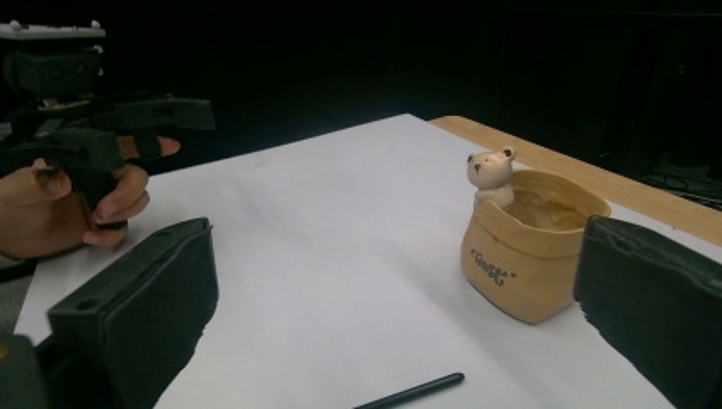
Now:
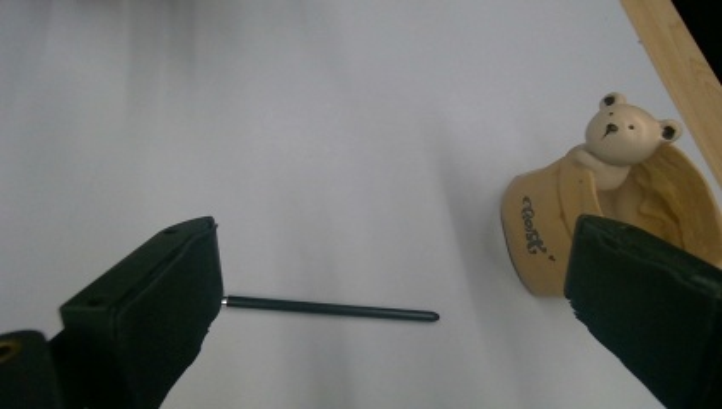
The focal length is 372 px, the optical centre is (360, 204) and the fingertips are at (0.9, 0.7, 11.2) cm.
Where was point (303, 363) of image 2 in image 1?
out of view
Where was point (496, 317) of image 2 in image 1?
[513, 356]
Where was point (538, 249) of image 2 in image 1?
[502, 277]
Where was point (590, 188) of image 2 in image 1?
[495, 208]
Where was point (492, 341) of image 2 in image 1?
[523, 376]
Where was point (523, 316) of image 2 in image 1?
[533, 346]
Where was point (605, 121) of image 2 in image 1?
[472, 166]
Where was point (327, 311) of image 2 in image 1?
out of view
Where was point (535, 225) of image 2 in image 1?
[488, 261]
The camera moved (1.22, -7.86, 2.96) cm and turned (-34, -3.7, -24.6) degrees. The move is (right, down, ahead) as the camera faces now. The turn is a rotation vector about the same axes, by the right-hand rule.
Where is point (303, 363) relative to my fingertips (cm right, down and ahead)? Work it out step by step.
Same point in image 1: out of view, so can't triangulate
Depth by eye ≈ 18.9 cm
Right of the camera = (x − centre x) × depth ÷ focal length = (303 − 360) × 18.9 ÷ 372 = -2.9 cm
Down from the camera = (y − centre y) × depth ÷ focal length = (363 − 204) × 18.9 ÷ 372 = 8.1 cm
From the fingertips = (right, down, depth) − fingertips = (-2.9, 8.1, 18.9) − (0.9, 0.7, 11.2) = (-3.8, 7.4, 7.7) cm
Would closing now pinch that exact spot? no
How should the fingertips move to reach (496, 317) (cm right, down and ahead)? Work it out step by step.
Same point in image 1: (513, 356)
Lens distortion: small
Without the rotation = (513, 356) rotated by (34, 3.7, 24.6) degrees = (498, 185)
Shift in y = 185 − 317 = -132 px
Pixels from centre = 185 − 204 = -19 px
Depth = (focal length × move down − pixels from centre × move ahead) ÷ shift = (372 × (-7.86) − (-19) × 2.96) ÷ (-132) = (-2923.92 − (-56.24)) ÷ (-132) = -2867.68 ÷ (-132) = 21.7 cm
Right of the camera = (x − centre x) × depth ÷ focal length = (496 − 360) × 21.7 ÷ 372 = 7.9 cm
Down from the camera = (y − centre y) × depth ÷ focal length = (317 − 204) × 21.7 ÷ 372 = 6.6 cm
From the fingertips = (right, down, depth) − fingertips = (7.9, 6.6, 21.7) − (0.9, 0.7, 11.2) = (7.0, 5.9, 10.5) cm
Would closing now pinch that exact spot? no
